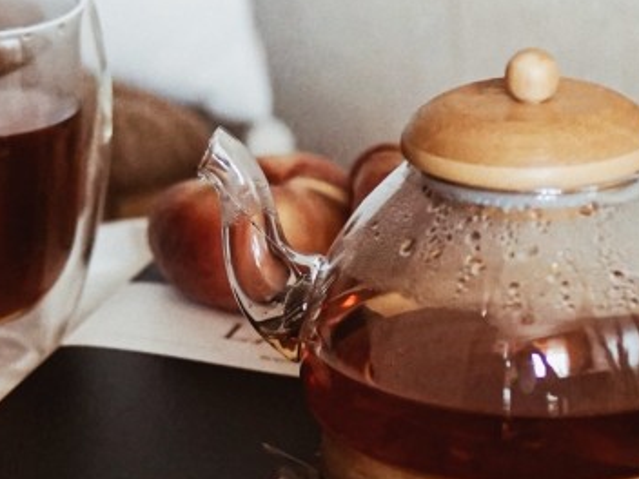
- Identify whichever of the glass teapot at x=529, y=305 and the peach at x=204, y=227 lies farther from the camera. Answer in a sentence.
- Given the glass teapot at x=529, y=305 and the peach at x=204, y=227, the farther one from the lens is the peach.
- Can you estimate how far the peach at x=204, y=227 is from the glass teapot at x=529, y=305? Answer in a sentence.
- The glass teapot at x=529, y=305 and the peach at x=204, y=227 sit about 8.5 in from each other.
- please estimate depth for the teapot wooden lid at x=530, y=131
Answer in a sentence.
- The teapot wooden lid at x=530, y=131 appears at a camera distance of 28.1 in.
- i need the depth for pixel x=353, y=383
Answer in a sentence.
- Pixel x=353, y=383 lies at roughly 29.1 in from the camera.
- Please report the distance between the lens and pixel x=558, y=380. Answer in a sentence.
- Pixel x=558, y=380 sits 28.1 in from the camera.
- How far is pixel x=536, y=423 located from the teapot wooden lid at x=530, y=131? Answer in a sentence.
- The 3D distance between pixel x=536, y=423 and the teapot wooden lid at x=530, y=131 comes to 3.2 in.
